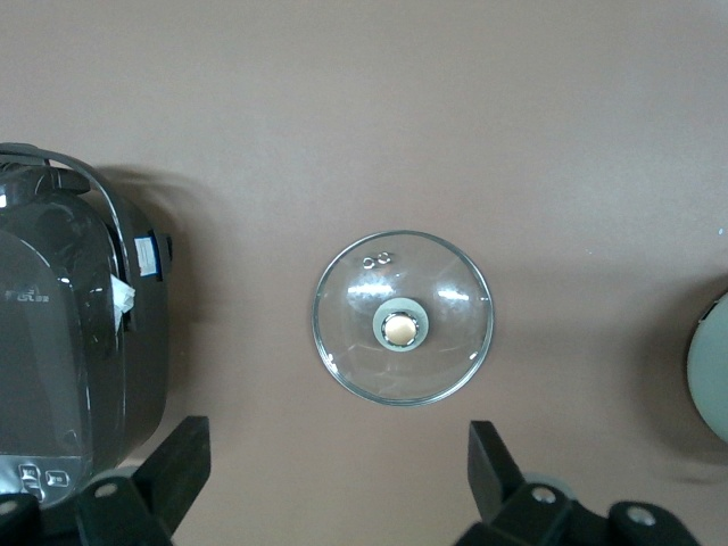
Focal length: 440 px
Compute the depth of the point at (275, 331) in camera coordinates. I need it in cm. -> 61 cm.
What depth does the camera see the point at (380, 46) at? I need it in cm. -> The camera is 55 cm from the point at (380, 46).
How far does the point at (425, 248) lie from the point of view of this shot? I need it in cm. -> Depth: 58 cm.
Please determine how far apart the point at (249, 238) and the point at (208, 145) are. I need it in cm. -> Looks like 13 cm.
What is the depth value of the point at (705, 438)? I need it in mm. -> It's roughly 587 mm from the lens.
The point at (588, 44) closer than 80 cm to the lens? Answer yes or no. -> Yes
